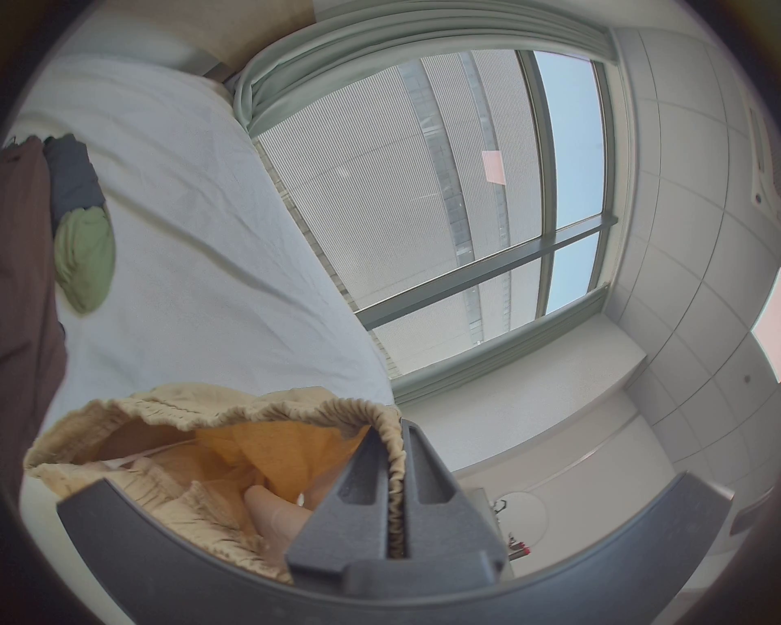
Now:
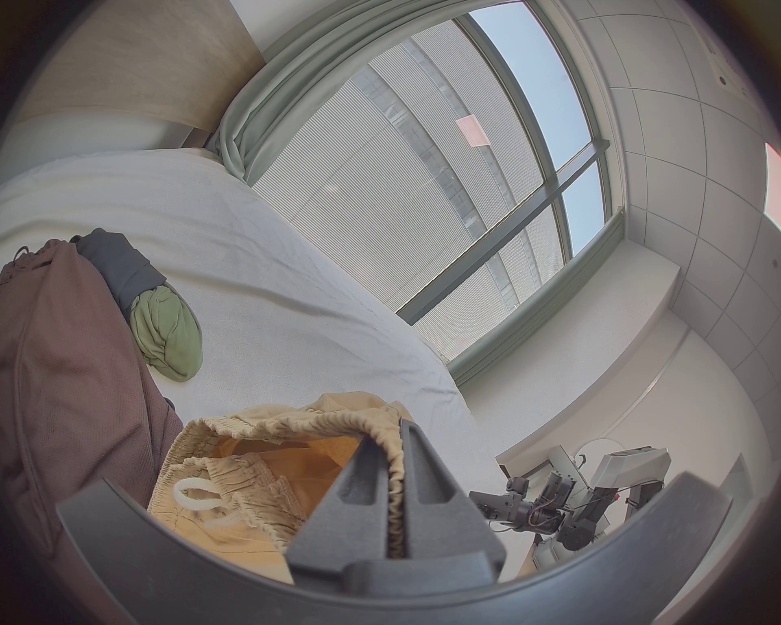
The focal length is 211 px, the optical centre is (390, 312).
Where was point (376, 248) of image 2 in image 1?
[357, 242]
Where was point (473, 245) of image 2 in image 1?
[455, 271]
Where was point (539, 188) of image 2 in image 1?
[535, 238]
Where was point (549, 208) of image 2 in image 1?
[539, 260]
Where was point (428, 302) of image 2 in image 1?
[391, 313]
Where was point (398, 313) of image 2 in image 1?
[358, 314]
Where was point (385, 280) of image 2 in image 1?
[355, 276]
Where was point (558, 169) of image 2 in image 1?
[559, 227]
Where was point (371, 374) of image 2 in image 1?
[295, 369]
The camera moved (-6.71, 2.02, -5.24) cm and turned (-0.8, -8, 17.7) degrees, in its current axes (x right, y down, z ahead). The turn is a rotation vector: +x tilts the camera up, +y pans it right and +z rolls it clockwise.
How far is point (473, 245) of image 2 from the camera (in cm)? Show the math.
Same point in image 1: (455, 271)
Lens distortion: small
With the camera's turn undone = (455, 271) rotated by (0.8, 8, -17.7) degrees = (471, 242)
Disparity in y = 242 - 245 = -3 px, too small to triangulate
Depth ≈ 146.6 cm
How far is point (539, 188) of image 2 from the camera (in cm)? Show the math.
Same point in image 1: (535, 238)
Lens distortion: too large to triangulate
Depth ≈ 131.3 cm
